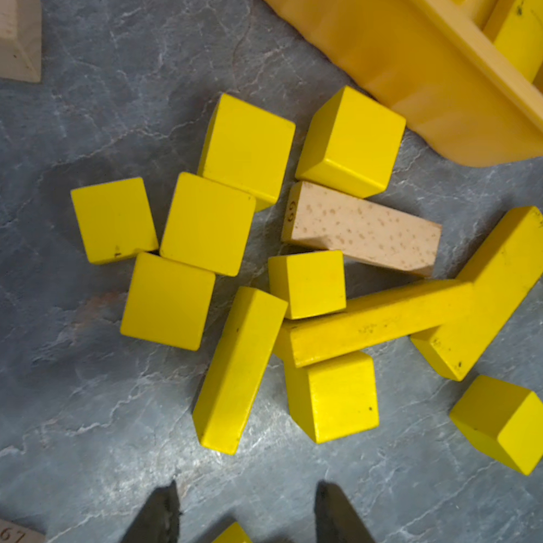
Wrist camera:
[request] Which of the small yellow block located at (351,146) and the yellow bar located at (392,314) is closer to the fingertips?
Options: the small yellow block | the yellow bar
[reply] the yellow bar
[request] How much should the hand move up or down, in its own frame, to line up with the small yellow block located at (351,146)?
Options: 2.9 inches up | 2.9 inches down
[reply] 2.9 inches up
